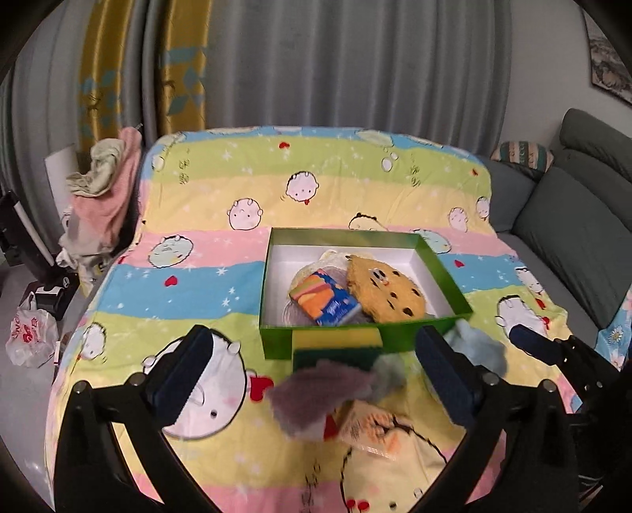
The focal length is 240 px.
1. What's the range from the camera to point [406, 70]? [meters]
0.770 meters
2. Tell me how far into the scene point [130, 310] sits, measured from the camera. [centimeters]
30.4 centimeters
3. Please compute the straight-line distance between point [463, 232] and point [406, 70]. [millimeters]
770 millimeters
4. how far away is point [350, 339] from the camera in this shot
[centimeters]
23.3 centimeters
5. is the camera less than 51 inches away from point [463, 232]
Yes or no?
Yes
